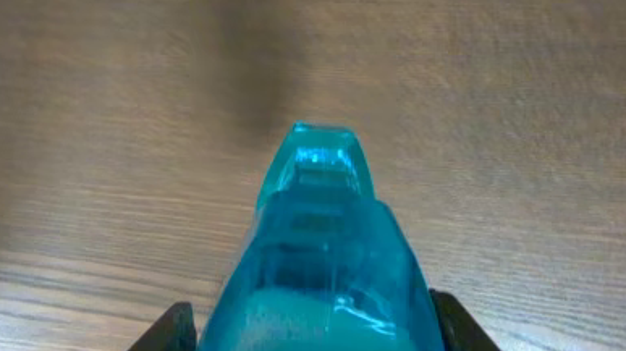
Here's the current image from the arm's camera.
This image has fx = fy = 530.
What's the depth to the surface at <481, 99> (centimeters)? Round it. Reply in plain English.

25 centimetres.

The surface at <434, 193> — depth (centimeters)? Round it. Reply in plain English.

Close to 26 centimetres.

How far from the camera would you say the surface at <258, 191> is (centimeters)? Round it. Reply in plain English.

Roughly 26 centimetres.

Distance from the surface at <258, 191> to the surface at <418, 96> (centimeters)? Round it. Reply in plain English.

Somewhere around 9 centimetres.

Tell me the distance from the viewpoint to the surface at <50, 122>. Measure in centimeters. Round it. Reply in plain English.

It's roughly 26 centimetres from the lens.

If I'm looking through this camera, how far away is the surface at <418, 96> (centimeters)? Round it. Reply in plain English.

The depth is 25 centimetres.

